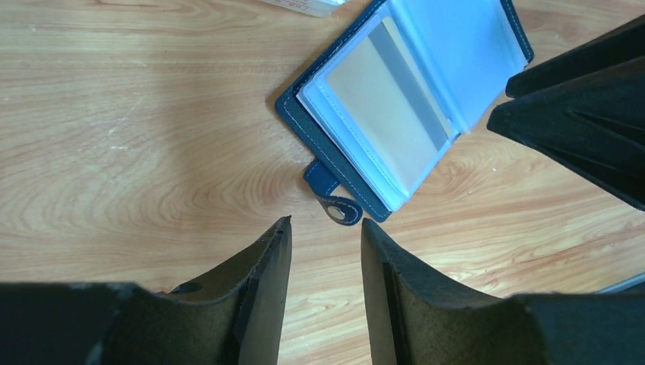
Which is the far one, the spot at pixel (350, 68) or the spot at pixel (125, 328)? Answer: the spot at pixel (350, 68)
Checking: how far is the spot at pixel (64, 211) from my camera right now in cm? Answer: around 14.4cm
Guess how far the spot at pixel (324, 115) is from the lens. Report lengths in cm. Answer: around 16.7cm
Kindly provide the distance between the spot at pixel (125, 328) and the spot at pixel (316, 128). Report lengths in cm. Answer: around 14.7cm
Which is farther from the spot the photo was taken from, the spot at pixel (258, 36) or the spot at pixel (622, 222)? Answer: the spot at pixel (622, 222)
From the camera, how far is the spot at pixel (316, 128) in cm? Answer: around 17.1cm
